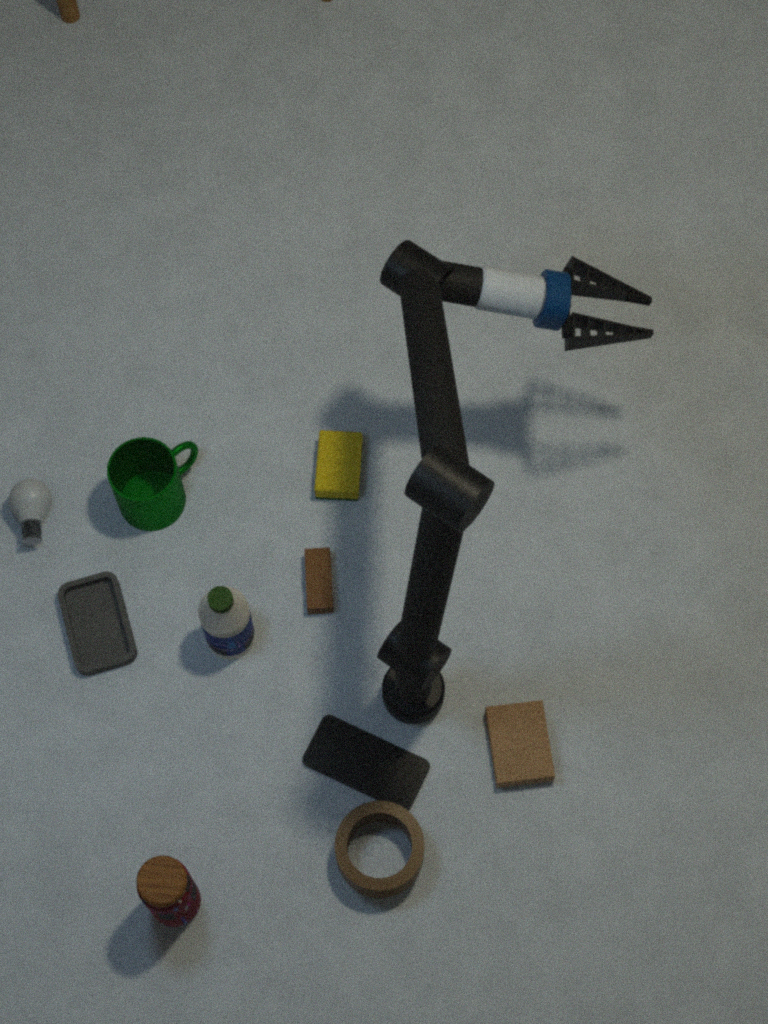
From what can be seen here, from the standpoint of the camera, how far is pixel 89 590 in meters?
2.119

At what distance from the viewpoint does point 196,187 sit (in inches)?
92.83

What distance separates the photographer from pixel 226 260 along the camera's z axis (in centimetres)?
231.1

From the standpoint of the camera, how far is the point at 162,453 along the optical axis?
212.2 centimetres

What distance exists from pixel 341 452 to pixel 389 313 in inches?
9.16

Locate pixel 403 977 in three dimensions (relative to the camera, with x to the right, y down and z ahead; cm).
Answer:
(2.2, 53.7, 193.4)

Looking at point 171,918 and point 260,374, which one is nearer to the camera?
point 171,918

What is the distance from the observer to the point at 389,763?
2.024m

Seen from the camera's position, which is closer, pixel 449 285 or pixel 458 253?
pixel 449 285

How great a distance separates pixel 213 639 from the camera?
202.2 cm

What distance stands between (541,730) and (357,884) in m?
0.291

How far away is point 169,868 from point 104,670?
1.046 feet

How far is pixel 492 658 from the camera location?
2084mm

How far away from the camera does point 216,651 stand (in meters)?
2.067

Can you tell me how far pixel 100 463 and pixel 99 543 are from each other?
11.3 centimetres

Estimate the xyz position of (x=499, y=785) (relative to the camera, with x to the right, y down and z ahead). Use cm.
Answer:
(13.8, 32.8, 200.9)

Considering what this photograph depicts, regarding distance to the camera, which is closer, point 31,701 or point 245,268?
point 31,701
